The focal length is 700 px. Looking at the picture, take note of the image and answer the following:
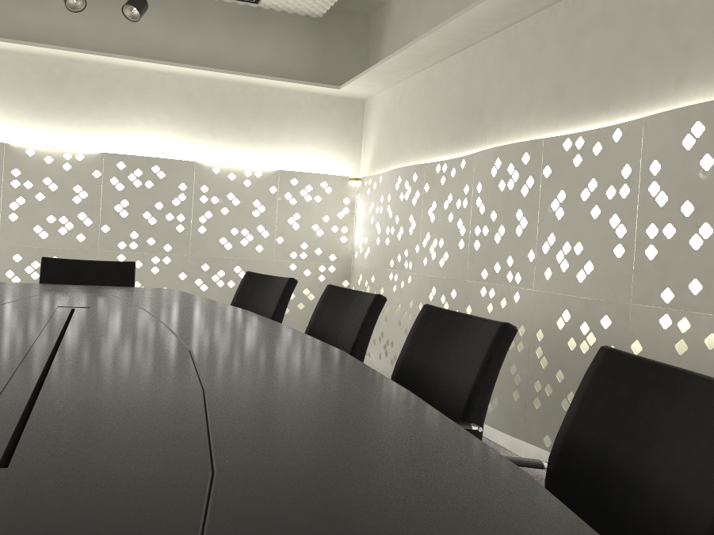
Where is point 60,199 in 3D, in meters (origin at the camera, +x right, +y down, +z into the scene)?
(-1.93, -0.44, 4.57)

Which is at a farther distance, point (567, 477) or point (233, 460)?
point (567, 477)

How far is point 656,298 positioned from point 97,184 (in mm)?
3605

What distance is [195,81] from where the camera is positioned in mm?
4946

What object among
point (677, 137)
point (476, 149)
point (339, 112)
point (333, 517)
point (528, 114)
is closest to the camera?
point (333, 517)

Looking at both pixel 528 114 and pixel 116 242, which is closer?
pixel 528 114

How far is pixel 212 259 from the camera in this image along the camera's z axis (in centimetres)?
490

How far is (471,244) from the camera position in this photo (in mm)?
3552

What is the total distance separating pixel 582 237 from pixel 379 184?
2.28 meters

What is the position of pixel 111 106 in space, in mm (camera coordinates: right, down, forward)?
(-1678, -1102, 4771)

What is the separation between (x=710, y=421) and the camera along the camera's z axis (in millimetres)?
904

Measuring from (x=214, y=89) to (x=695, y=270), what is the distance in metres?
3.71

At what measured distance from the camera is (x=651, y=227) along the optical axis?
8.12ft

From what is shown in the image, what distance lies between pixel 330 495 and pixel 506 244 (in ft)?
8.81

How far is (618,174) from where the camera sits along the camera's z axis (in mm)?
2552

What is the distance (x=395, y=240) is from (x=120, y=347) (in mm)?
3166

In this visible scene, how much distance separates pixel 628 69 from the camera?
8.59 ft

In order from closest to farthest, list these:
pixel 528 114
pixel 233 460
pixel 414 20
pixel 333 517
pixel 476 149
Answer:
pixel 333 517 < pixel 233 460 < pixel 528 114 < pixel 476 149 < pixel 414 20

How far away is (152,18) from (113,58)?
0.48m

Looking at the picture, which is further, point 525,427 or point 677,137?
point 525,427

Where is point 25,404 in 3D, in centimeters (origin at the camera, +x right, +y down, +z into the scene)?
(-45, 19, 95)

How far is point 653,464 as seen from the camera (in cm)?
98

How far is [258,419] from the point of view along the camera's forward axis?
3.12ft
